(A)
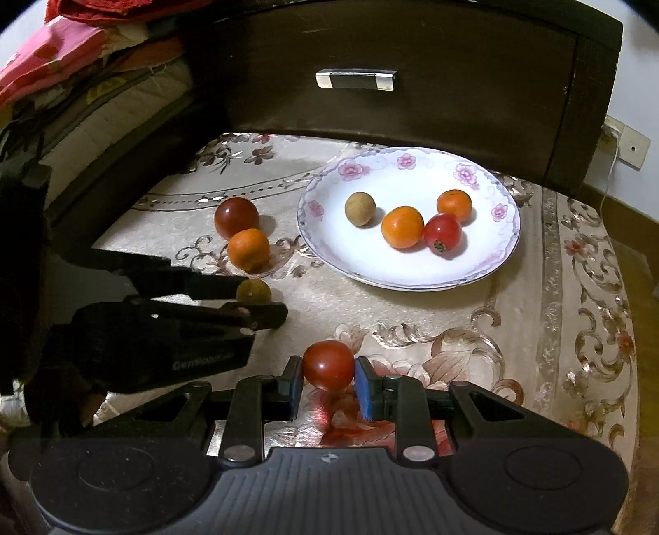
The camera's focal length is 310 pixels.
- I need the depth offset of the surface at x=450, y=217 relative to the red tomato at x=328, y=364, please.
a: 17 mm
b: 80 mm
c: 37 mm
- b
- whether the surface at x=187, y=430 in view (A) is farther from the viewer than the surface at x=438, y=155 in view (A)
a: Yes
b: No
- b
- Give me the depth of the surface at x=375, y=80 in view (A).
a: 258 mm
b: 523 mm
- a
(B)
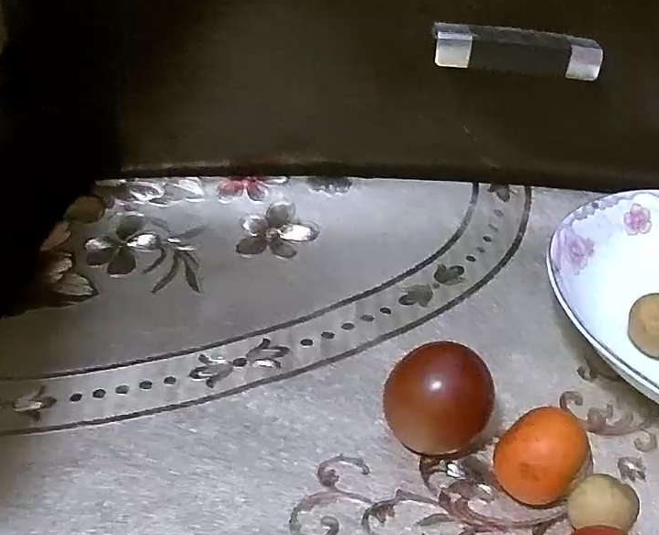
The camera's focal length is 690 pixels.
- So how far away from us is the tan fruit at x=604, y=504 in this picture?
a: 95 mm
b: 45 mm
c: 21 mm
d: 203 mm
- d
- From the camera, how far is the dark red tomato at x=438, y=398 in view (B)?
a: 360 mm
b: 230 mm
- b
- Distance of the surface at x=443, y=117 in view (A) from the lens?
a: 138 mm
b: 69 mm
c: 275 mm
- c
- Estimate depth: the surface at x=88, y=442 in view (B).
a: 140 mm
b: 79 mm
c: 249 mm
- c
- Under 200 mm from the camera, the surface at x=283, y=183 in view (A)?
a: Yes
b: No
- b
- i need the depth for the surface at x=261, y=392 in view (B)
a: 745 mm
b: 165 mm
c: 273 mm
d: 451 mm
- c
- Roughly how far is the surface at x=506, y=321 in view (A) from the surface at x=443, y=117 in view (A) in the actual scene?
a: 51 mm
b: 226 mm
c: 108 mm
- b
